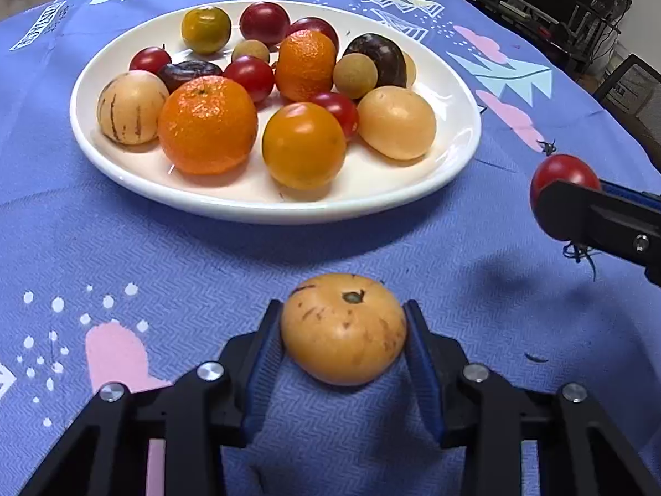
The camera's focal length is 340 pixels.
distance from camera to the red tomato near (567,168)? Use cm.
~10.0 cm
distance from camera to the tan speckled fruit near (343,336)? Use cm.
~9.4 cm
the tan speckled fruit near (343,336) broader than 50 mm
no
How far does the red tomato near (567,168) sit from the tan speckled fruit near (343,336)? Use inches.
~3.7 in
